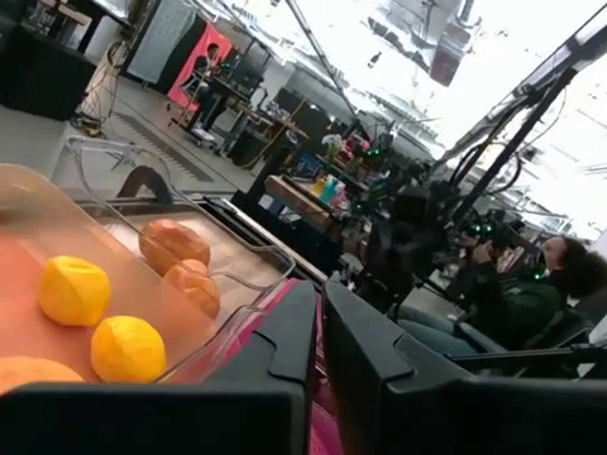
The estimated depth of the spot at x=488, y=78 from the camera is 467.3 cm.
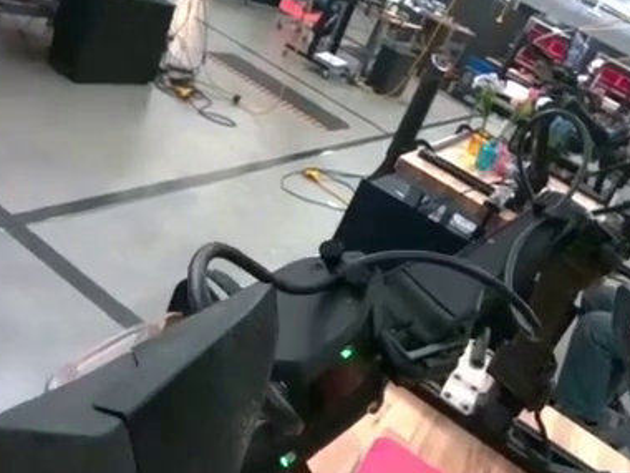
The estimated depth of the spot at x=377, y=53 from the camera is 539.2 cm.
